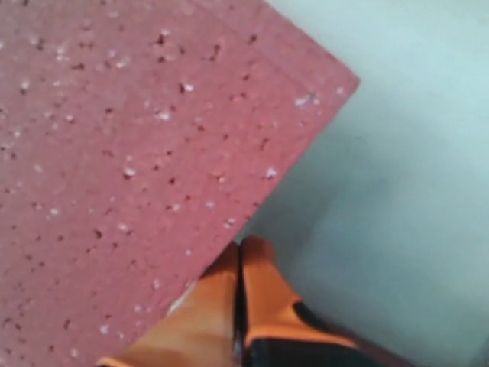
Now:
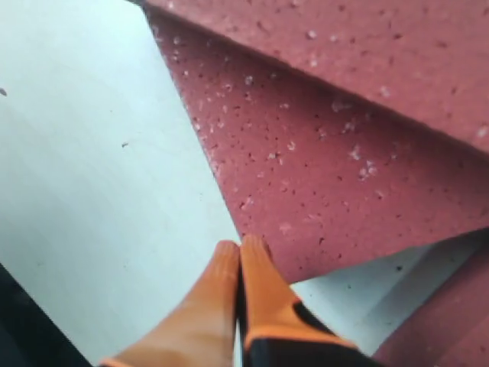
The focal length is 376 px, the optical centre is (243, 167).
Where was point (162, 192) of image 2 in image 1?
out of view
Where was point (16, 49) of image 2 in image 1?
out of view
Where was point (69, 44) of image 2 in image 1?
out of view
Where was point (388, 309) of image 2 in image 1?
out of view
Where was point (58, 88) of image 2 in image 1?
out of view
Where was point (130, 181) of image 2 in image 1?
out of view
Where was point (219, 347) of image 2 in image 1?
on the gripper
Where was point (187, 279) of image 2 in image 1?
out of view
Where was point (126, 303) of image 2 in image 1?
out of view
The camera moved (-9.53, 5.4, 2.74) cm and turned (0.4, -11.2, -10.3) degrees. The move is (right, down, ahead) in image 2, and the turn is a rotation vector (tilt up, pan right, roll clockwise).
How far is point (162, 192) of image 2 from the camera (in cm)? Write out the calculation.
In image 1: out of view, so can't triangulate
Estimated depth ~ 22.5 cm
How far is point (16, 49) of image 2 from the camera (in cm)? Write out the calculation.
In image 1: out of view, so can't triangulate
Estimated depth ~ 24.8 cm
